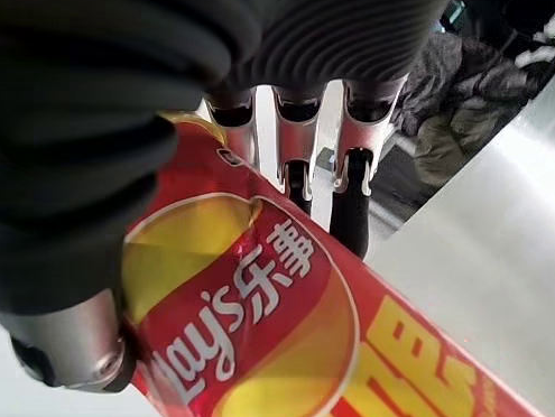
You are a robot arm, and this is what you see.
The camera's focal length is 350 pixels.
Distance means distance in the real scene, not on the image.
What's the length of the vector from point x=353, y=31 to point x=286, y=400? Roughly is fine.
About 8 cm

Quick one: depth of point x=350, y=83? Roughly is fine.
About 9 cm

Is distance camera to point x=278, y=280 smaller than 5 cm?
Nope

